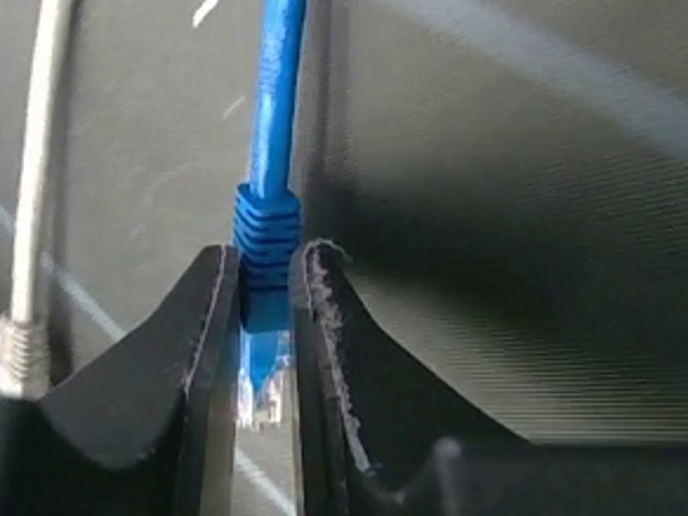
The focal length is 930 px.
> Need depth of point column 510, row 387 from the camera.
5.3 inches
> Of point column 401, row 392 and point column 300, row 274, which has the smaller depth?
point column 401, row 392
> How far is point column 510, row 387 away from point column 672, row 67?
2.1 inches
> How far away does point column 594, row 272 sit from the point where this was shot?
4.7 inches
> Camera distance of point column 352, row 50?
5.3 inches
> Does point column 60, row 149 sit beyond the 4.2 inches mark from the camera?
yes
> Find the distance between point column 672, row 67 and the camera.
4.0 inches
